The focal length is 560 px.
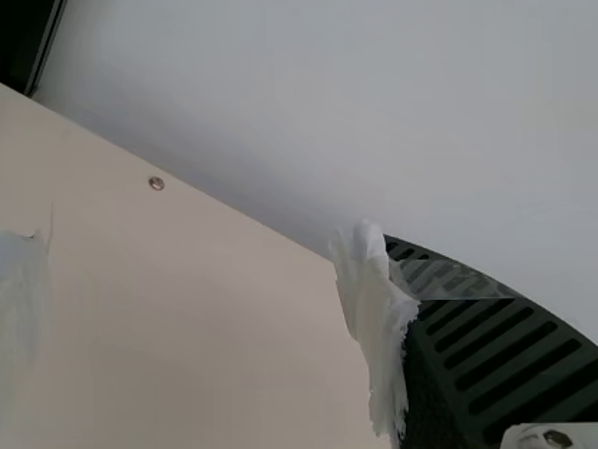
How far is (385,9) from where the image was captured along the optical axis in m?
0.446

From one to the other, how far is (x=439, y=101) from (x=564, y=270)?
9.36 inches

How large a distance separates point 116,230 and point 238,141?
0.154 m

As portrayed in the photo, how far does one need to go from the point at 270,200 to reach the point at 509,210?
22.9 cm

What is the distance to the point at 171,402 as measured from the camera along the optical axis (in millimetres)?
360

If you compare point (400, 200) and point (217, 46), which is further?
point (400, 200)

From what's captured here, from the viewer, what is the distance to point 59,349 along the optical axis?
0.335 meters

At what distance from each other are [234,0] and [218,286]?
22.6cm

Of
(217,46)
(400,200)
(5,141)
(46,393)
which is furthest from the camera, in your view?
(400,200)

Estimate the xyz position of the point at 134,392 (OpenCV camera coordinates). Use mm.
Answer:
(-106, 108, 348)

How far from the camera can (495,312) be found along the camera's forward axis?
95mm

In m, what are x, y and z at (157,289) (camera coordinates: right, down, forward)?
(-0.106, 0.048, 0.409)

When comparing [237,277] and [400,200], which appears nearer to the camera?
[237,277]

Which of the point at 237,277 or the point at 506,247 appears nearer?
the point at 237,277

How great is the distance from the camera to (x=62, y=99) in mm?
499

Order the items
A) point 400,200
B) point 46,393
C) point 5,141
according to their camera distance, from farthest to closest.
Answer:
point 400,200 → point 5,141 → point 46,393

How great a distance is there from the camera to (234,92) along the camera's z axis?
49.2cm

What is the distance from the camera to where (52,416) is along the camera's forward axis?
308 millimetres

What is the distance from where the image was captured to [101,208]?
1.387ft

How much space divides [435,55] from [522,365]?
0.419 meters

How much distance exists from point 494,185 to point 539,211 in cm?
5.4

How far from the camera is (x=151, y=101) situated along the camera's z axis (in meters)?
0.499

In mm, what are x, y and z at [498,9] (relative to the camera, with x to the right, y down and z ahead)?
(148, -161, 443)
